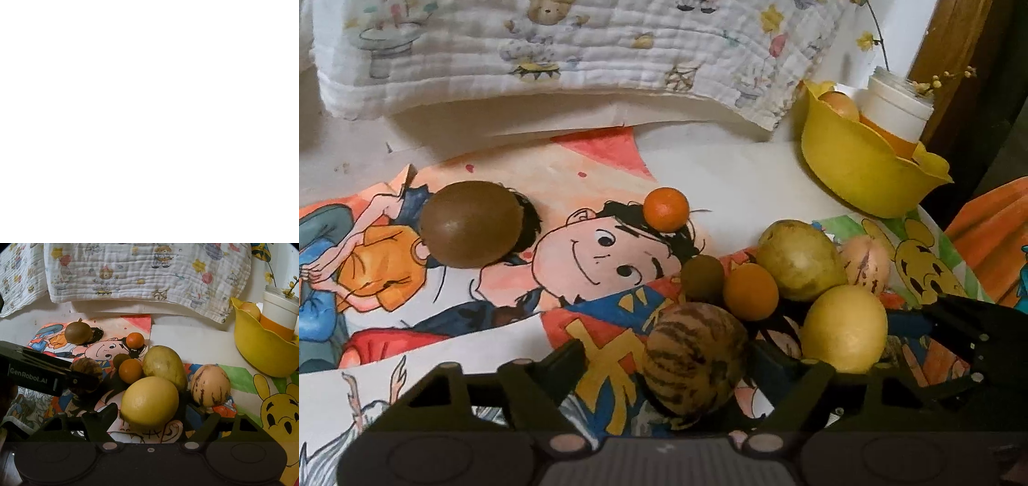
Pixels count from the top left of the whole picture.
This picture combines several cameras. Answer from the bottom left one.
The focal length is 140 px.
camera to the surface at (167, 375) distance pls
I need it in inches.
The surface at (167, 375) sits about 6.3 in away.
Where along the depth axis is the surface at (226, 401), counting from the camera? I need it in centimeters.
Roughly 16.8 cm from the viewpoint.
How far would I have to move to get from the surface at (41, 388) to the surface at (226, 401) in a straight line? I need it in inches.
~8.4 in
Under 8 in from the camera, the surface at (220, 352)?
no
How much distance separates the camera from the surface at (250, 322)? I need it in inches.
Roughly 6.9 in from the viewpoint.
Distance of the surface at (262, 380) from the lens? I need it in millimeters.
Estimated at 204 mm.
